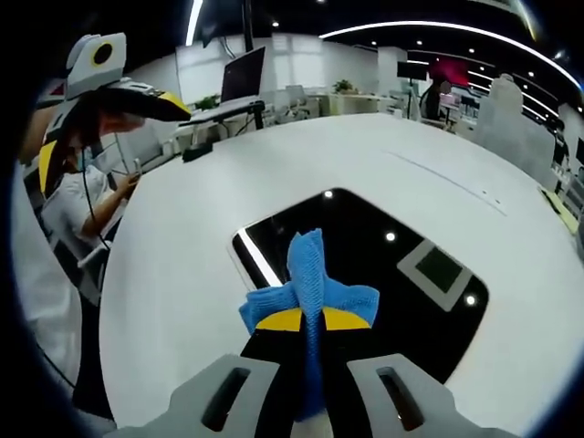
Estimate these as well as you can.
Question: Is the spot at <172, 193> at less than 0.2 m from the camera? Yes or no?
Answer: No.

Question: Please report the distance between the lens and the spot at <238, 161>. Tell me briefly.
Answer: Close to 0.392 m.

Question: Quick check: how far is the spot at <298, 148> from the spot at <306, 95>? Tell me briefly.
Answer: Somewhere around 4.143 m.

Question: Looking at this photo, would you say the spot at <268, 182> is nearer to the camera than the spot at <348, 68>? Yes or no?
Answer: Yes.

